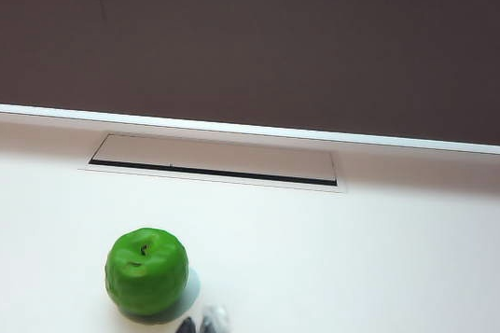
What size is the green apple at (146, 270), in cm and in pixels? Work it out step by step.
Physical size ~ 8.2 cm
Edge pixels: (146, 228), (146, 316)
Apparent size = 316 - 228 = 88 px
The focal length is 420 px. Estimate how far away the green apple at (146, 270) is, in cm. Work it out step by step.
Depth = focal length * physical size / apparent size = 420 * 8.2 / 88 = 39.1 cm
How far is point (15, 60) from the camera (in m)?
0.689
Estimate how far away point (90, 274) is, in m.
0.458
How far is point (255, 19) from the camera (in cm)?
62.7
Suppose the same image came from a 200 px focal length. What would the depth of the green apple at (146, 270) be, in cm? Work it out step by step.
Depth = focal length * physical size / apparent size = 200 * 8.2 / 88 = 18.6 cm
